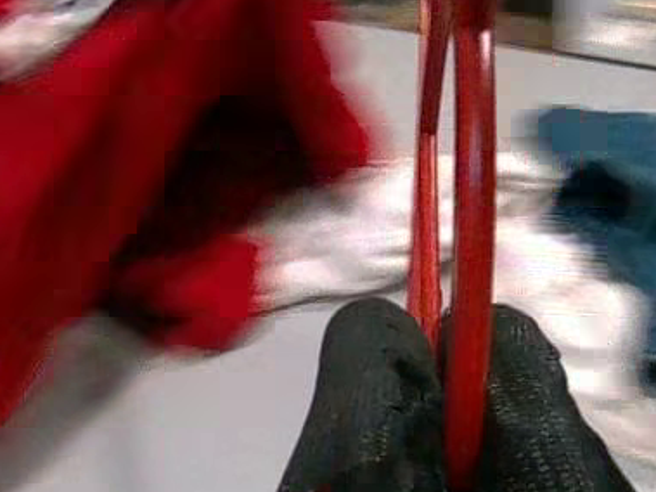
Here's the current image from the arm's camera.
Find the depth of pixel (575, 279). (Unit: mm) 299
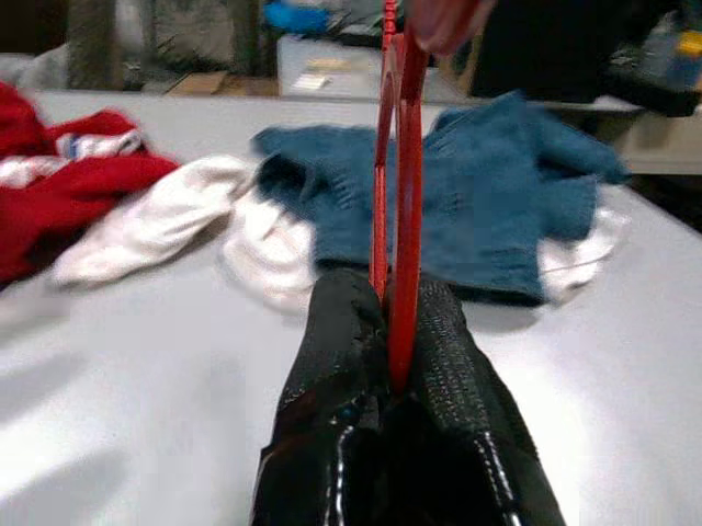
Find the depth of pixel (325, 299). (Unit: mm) 77
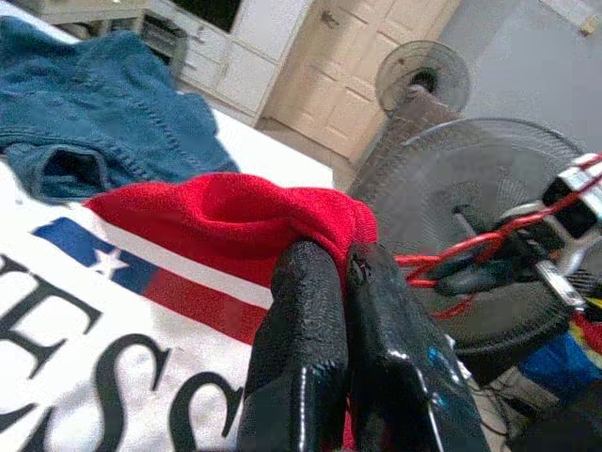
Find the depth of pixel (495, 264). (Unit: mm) 302
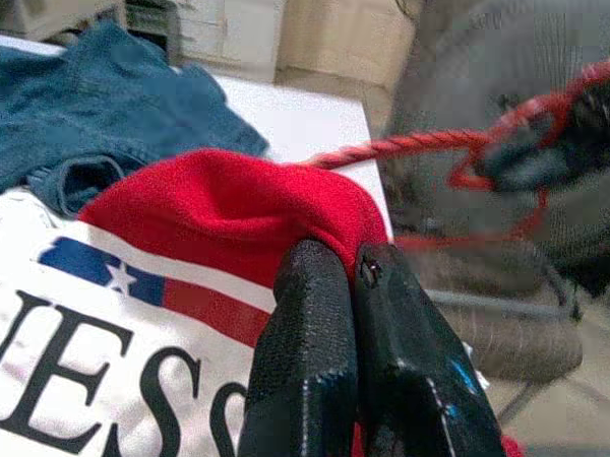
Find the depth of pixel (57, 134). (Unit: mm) 358
